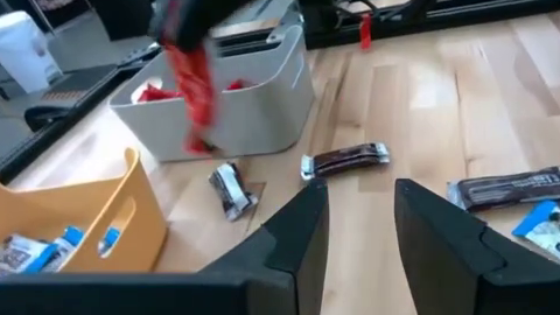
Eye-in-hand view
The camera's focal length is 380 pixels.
Q: Estimate how much forward motion is left before the fingertips draw even with the grey basket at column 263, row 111. In inches, please. Return JSON.
A: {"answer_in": 9.3}
Q: How far left or right should I steer the arm to line up with the grey basket in inches? Return JSON. Use signs: + is right.
A: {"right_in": -2.8}
